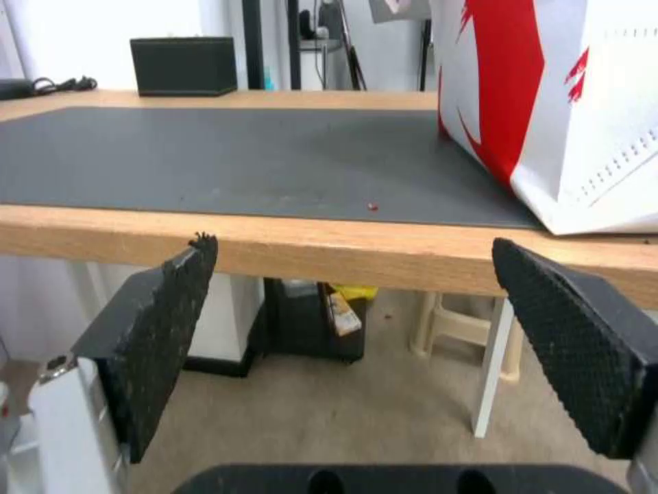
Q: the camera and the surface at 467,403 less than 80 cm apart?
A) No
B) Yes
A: A
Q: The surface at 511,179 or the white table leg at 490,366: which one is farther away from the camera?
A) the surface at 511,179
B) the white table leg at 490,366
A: B
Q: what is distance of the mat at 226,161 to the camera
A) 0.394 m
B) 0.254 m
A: A
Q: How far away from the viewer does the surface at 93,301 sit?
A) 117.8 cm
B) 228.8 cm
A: A
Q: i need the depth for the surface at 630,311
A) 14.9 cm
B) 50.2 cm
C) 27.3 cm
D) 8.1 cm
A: D
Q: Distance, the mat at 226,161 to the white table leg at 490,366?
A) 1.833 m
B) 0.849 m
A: B
